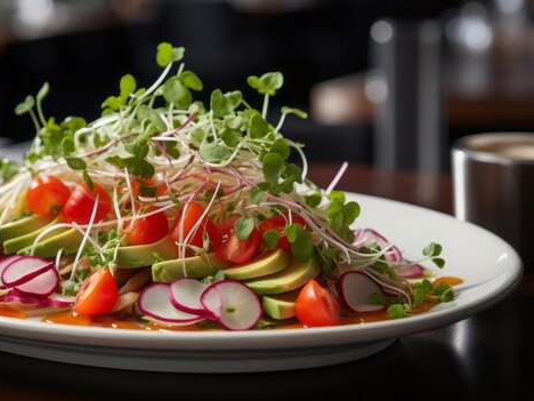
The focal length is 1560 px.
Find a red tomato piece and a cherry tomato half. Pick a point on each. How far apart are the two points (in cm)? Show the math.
Red tomato piece: pixel (86, 205), depth ≈ 74.9 cm
Cherry tomato half: pixel (234, 243), depth ≈ 70.0 cm
Gap in the image plane ≈ 7.2 cm
Depth gap = 74.9 - 70.0 = 4.9 cm
Total distance = √(gap in the image plane² + depth gap²) = √(7.2² + 4.9²) = 8.7 cm
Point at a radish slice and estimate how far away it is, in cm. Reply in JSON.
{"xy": [163, 306], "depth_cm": 66.9}
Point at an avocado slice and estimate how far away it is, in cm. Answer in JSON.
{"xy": [189, 265], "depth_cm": 69.5}
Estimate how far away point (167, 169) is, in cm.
76.0
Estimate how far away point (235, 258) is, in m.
0.70
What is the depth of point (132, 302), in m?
0.68
